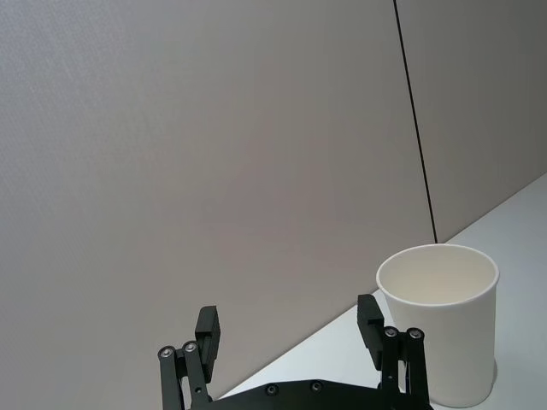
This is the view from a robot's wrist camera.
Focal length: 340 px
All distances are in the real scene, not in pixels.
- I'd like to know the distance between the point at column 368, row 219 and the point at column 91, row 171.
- About 31 centimetres apart.
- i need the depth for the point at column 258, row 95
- It's about 33 centimetres away.
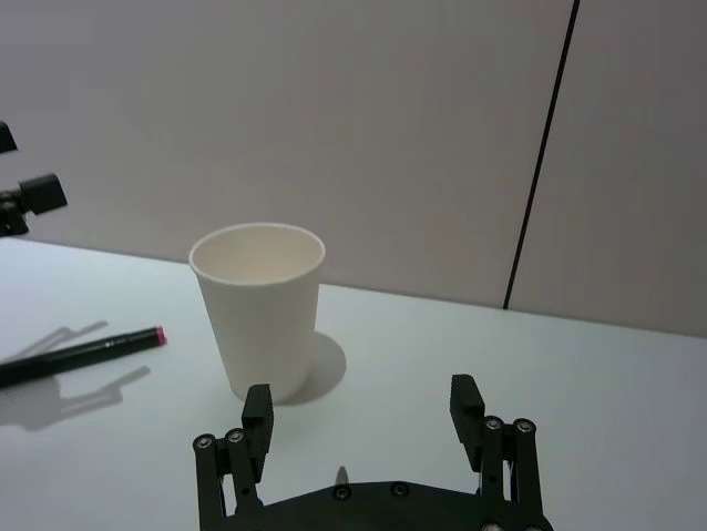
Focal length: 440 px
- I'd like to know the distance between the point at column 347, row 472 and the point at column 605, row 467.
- About 17 centimetres apart.
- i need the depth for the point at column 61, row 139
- It's about 46 centimetres away.
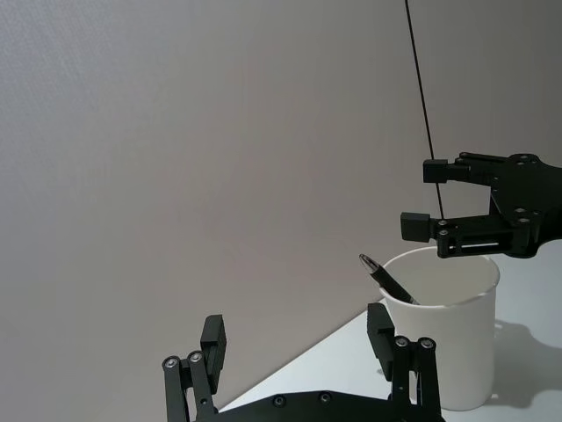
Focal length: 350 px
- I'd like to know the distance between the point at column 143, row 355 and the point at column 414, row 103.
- About 41 centimetres apart.
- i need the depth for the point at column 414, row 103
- It's about 43 centimetres away.
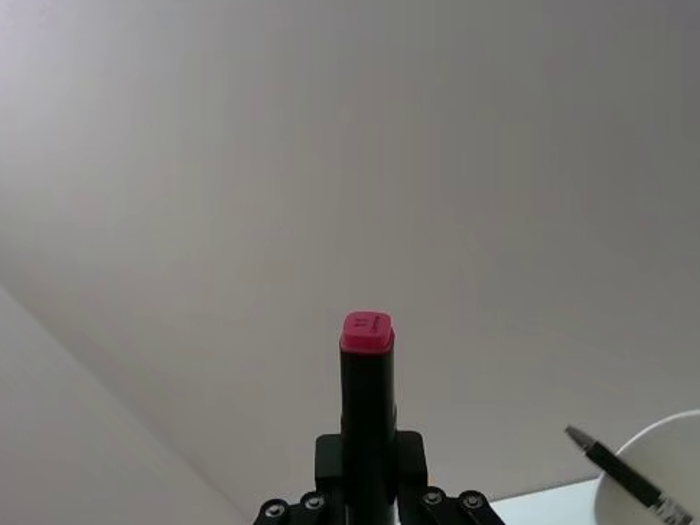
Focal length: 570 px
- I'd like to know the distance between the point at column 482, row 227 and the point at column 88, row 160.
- About 40 centimetres apart.
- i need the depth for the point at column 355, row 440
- It's about 15 centimetres away.
